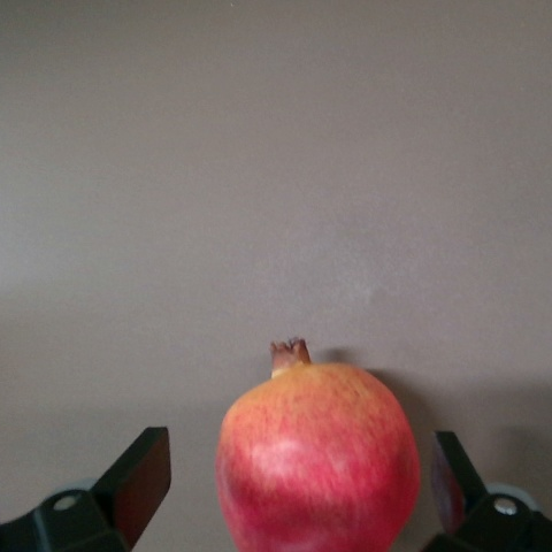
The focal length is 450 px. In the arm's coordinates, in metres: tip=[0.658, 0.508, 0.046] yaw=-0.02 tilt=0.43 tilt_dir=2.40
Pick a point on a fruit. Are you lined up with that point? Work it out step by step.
Fruit: pixel (320, 465)
Going straight down, the gripper lands at: (304, 439)
Gap right in the image ~ 0.016 m
Gap up in the image ~ -0.003 m
Image right, in the arm's axes = (cos(yaw), sin(yaw)) = (cos(-0.02), sin(-0.02)) = (1.000, -0.020)
Image up, in the arm's axes = (-sin(yaw), cos(yaw)) = (0.020, 1.000)
Move = gap right * image right + gap up * image up = 0.016 * (1.000, -0.020) + (-0.003) * (0.020, 1.000) = (0.016, -0.003) m
Target = tip + move = (0.658, 0.508) + (0.016, -0.003) = (0.674, 0.505) m
Distance to move = sqrt(0.016**2 + (-0.003)**2) = 0.016 m
Lined up (within 0.02 m)? 0.016 < 0.02, so yes
